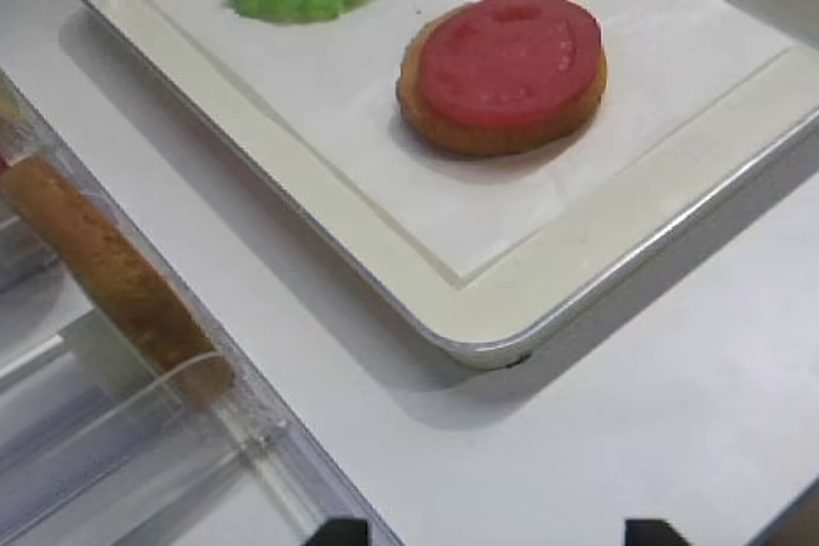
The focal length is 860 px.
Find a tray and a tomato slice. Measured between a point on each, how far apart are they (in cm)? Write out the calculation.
Tray: at (668, 211), depth ≈ 36.0 cm
Tomato slice: at (510, 58), depth ≈ 38.4 cm
Gap across the image ≈ 9.8 cm
Depth gap = 38.4 - 36.0 = 2.4 cm
Total distance = sqrt(gap across the image^2 + depth gap^2) = sqrt(9.8^2 + 2.4^2) = 10.1 cm
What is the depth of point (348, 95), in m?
0.420
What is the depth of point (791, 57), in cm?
40.0
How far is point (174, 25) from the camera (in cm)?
46.8
